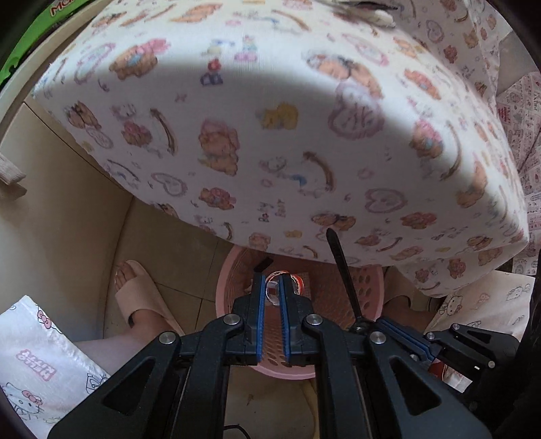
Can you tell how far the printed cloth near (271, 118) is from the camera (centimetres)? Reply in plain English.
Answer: The z-distance from the camera to the printed cloth near (271, 118) is 8.3 centimeters.
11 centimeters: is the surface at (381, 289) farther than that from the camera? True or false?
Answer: true
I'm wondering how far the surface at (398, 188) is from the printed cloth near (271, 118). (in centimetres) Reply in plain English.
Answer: Between the printed cloth near (271, 118) and the surface at (398, 188), the distance is 8.2 centimeters.
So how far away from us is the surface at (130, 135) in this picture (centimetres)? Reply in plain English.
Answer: The distance from the camera to the surface at (130, 135) is 10.2 centimeters.
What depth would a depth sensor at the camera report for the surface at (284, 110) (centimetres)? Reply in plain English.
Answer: The camera depth at the surface at (284, 110) is 7.8 centimeters.
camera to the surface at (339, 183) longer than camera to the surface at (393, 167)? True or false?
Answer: true
